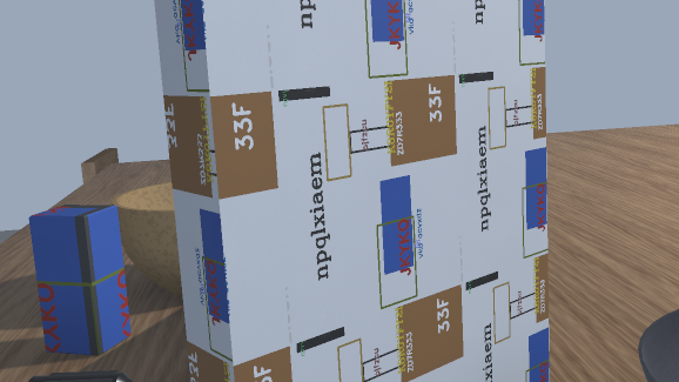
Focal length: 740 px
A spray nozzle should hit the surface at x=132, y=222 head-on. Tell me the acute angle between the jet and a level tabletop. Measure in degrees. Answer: 3
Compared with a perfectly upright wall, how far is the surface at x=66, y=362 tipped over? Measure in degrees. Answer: 90
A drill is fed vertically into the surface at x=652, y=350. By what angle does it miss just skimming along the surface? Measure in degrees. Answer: 22
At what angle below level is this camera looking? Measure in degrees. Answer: 11
